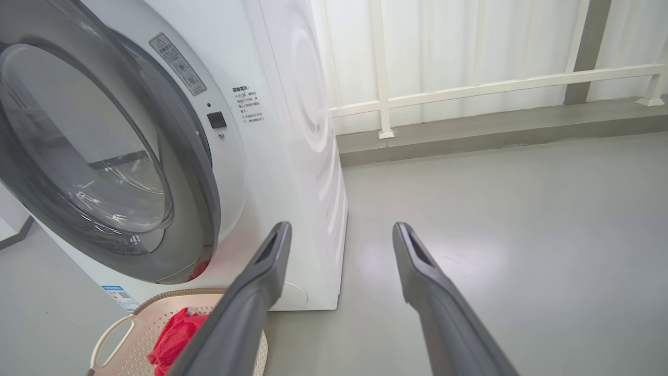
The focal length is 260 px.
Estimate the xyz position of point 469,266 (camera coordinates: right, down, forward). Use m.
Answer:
(0.376, 0.156, 0.702)

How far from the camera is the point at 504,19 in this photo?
108.5 cm

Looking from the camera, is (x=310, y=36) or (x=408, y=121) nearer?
(x=310, y=36)

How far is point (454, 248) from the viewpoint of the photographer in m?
0.764

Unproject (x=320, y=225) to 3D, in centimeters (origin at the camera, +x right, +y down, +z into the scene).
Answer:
(-2.6, 3.5, 55.6)

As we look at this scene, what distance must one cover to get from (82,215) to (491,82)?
1.605 metres

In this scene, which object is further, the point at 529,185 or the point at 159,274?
the point at 529,185

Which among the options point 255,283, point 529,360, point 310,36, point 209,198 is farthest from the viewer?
point 310,36

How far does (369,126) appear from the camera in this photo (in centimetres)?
145.6

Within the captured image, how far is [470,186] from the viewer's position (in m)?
1.016

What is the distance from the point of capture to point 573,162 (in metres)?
1.012

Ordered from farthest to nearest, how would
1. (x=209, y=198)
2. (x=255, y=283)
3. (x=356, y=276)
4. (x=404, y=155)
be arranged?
1. (x=404, y=155)
2. (x=356, y=276)
3. (x=209, y=198)
4. (x=255, y=283)

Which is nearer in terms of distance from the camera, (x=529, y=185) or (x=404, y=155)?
(x=529, y=185)

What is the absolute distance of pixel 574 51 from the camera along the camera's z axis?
3.614 feet

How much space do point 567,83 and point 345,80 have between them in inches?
41.76

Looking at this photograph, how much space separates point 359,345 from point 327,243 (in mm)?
239

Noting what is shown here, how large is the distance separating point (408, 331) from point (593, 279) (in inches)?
18.46

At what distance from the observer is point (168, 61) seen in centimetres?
36.3

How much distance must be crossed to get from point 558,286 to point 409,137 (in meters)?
0.931

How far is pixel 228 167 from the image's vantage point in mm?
448

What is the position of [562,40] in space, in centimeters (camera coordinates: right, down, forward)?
(102.7, -75.2, 109.3)

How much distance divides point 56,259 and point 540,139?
2305 millimetres

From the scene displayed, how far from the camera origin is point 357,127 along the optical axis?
1468 mm
